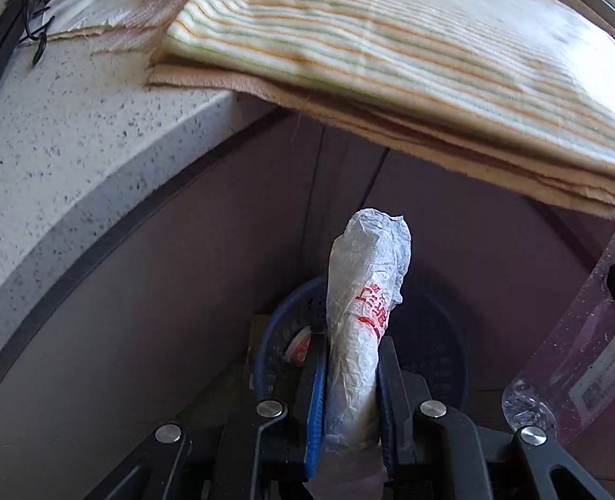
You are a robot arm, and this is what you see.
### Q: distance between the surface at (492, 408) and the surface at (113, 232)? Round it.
About 69cm apart.

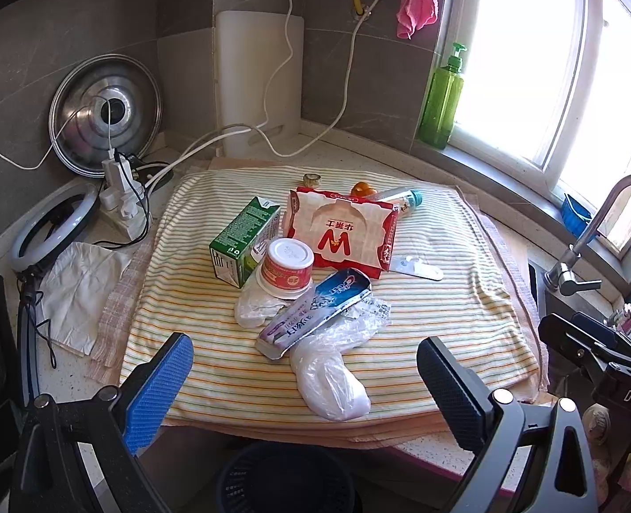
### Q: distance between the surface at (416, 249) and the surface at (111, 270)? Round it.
About 48cm apart.

